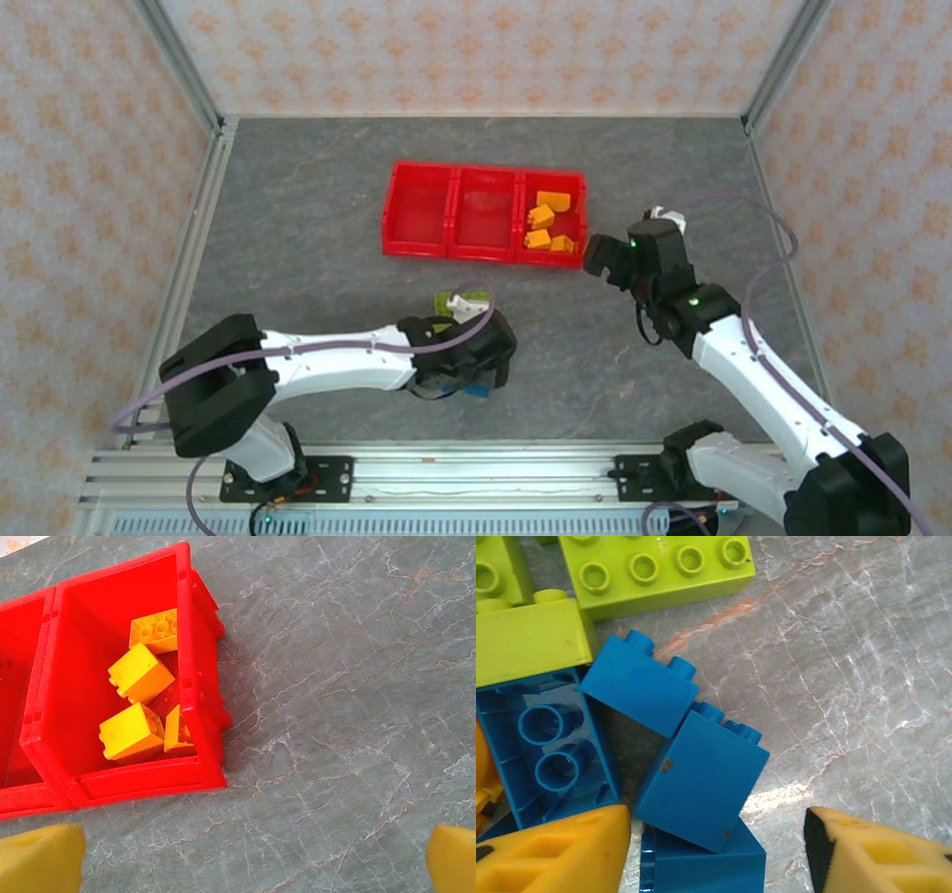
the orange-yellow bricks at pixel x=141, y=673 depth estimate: 11.2 inches.
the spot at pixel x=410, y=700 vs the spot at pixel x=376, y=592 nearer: The spot at pixel x=410, y=700.
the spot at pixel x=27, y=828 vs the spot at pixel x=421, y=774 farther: The spot at pixel x=27, y=828.
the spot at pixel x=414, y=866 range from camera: 8.0 inches.
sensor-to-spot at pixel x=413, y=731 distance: 9.1 inches.
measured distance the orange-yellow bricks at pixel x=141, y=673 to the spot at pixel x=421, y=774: 8.9 inches.
